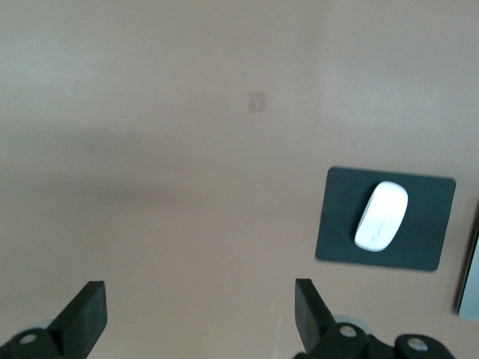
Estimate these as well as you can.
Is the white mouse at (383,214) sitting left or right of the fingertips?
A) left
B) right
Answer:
B
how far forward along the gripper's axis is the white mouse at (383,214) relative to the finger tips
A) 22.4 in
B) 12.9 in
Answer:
B
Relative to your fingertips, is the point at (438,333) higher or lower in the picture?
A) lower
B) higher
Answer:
A
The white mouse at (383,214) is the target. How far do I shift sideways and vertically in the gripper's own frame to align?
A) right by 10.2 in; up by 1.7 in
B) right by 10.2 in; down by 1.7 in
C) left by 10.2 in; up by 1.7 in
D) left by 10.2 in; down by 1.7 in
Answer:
B
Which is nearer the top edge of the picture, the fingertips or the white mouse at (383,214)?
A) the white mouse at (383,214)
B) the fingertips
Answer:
A
